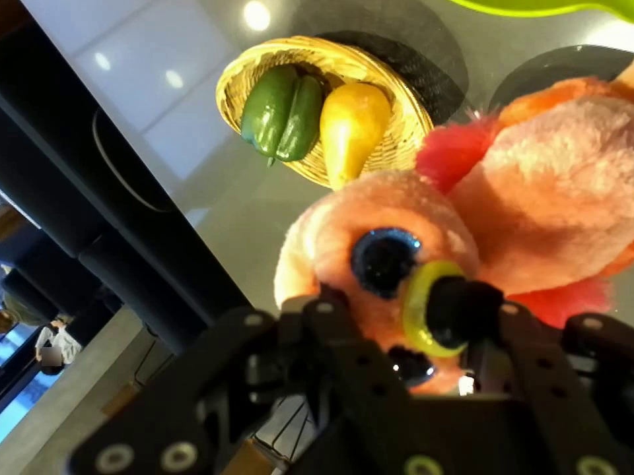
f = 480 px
How far off is the surface at (38, 330) from the surface at (436, 201)?
A. 622 centimeters
B. 357 centimeters
A.
Find the depth of the surface at (524, 311).
A. 6 centimeters
B. 3 centimeters
C. 13 centimeters
D. 26 centimeters
C.
If you stretched a string from the surface at (516, 254) straight to the surface at (389, 152), how long would it be?
A. 35 centimeters
B. 7 centimeters
C. 16 centimeters
A.
Which is nearer to the camera, would you say: the surface at (281, 28) or the surface at (516, 254)?
A. the surface at (281, 28)
B. the surface at (516, 254)
B.
What's the range from the camera to the surface at (389, 152)?
A. 22 centimeters
B. 33 centimeters
C. 50 centimeters
C.
Which sits closer to the camera, the surface at (38, 330) or the surface at (436, 201), in this frame?
A. the surface at (436, 201)
B. the surface at (38, 330)
A.
